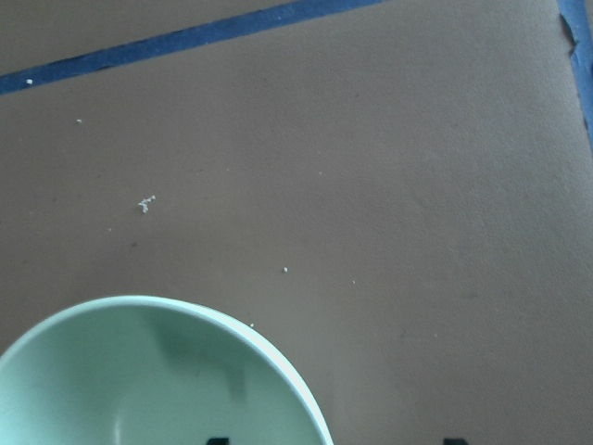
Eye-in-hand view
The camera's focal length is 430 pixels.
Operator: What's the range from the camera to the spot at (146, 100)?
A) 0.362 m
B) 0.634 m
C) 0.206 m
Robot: C)
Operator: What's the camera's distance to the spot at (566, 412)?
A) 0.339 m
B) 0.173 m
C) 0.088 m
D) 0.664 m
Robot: B)
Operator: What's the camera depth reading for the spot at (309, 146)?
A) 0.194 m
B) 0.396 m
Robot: A)
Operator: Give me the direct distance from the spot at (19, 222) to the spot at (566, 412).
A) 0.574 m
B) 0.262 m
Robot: B)
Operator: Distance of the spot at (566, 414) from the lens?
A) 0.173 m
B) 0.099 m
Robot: A)
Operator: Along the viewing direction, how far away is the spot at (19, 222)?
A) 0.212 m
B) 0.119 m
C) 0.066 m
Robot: A)
